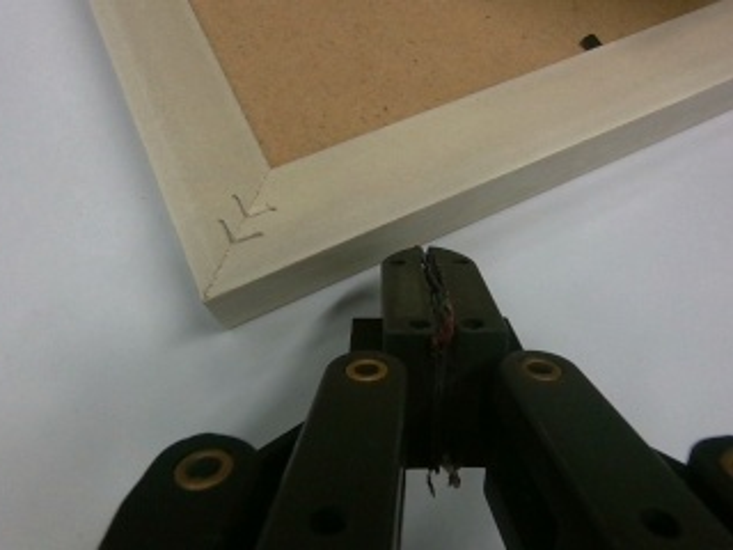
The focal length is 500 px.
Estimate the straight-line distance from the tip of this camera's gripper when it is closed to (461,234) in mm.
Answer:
24

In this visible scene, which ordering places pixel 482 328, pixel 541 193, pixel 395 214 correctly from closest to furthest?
pixel 482 328 < pixel 395 214 < pixel 541 193

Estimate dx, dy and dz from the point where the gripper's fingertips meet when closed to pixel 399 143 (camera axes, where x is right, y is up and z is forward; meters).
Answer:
(-0.004, 0.041, 0.013)

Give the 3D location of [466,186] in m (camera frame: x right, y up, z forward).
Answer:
(0.024, 0.021, 0.117)

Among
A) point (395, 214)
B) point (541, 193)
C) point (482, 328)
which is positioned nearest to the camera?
point (482, 328)

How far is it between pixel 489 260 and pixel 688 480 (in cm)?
7.0

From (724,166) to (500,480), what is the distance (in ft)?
0.37

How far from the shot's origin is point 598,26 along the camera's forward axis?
15.3 cm

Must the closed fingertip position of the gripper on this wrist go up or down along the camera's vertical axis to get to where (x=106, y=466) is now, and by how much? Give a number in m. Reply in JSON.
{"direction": "down", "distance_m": 0.031}

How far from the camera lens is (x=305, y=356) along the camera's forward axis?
0.11 meters

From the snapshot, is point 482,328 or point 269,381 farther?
point 269,381

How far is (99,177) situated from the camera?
0.13 meters

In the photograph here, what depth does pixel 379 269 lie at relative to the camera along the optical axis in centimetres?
10.9

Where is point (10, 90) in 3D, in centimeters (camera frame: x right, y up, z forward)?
(-10.0, 5.2, 14.1)

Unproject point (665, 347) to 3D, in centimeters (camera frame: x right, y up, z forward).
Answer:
(6.9, -1.7, 11.2)

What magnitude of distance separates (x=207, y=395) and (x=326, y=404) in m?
0.05

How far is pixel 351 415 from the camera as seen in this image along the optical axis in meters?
0.06

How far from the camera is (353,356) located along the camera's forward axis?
0.08m

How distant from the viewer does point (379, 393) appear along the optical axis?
68mm

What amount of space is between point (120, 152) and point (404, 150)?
0.246 feet

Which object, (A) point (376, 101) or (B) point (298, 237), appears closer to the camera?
(B) point (298, 237)

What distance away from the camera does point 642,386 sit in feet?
0.36

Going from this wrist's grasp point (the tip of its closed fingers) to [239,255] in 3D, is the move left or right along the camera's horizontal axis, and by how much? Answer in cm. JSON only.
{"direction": "left", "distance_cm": 3.9}

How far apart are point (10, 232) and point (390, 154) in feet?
0.31

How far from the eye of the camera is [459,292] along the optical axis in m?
0.09

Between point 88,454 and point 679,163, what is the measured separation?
0.524 feet
